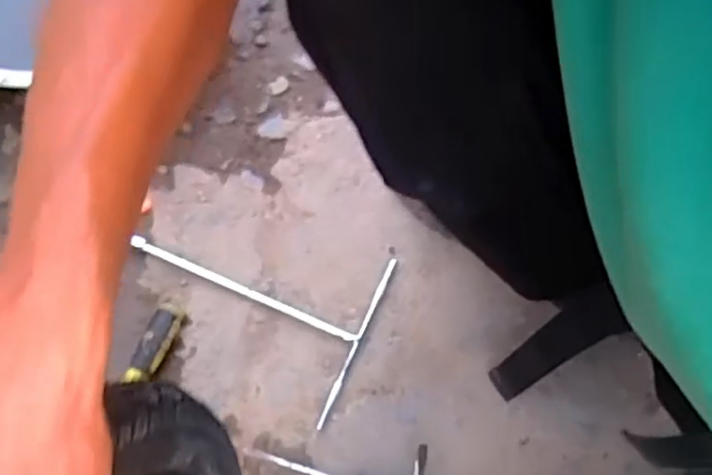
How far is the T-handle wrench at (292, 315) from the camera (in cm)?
66.6
